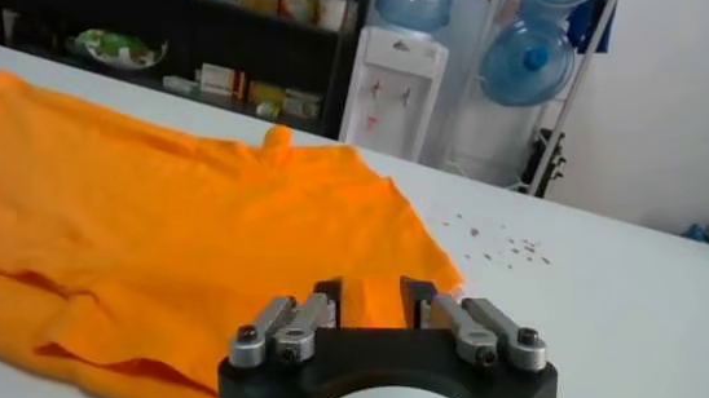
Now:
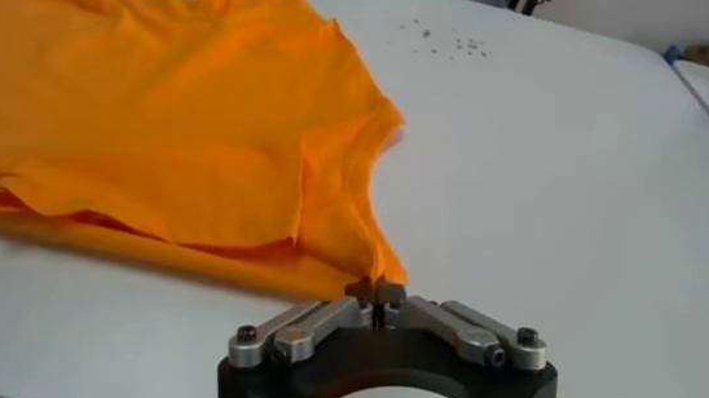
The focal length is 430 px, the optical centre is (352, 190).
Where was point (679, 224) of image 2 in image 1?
out of view
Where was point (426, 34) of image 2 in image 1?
[474, 232]
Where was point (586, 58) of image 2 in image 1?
[661, 263]
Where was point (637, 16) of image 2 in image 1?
[650, 193]
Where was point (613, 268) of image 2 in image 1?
out of view
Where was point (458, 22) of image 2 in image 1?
[506, 217]
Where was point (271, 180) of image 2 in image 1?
out of view
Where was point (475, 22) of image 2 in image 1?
[524, 217]
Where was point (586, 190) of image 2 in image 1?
out of view
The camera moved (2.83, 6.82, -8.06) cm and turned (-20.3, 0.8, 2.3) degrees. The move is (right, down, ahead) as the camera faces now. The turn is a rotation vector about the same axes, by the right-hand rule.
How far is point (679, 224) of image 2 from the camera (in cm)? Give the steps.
Same point in image 1: out of view, so can't triangulate
Estimated depth ≈ 33.5 cm
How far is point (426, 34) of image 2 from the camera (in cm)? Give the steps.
Same point in image 1: (474, 232)
Lens distortion: small
Corrected for the turn = (474, 232) rotated by (20.3, -0.8, -2.3) degrees = (470, 72)
Parallax in x = 470 − 426 = 44 px
Pixels from centre = 470 − 352 = 118 px
Depth = (focal length × move right − pixels from centre × move ahead) ÷ parallax = (430 × 2.83 − 118 × (-8.06)) ÷ 44 = (1216.9 − (-951.08)) ÷ 44 = 2167.98 ÷ 44 = 49.3 cm
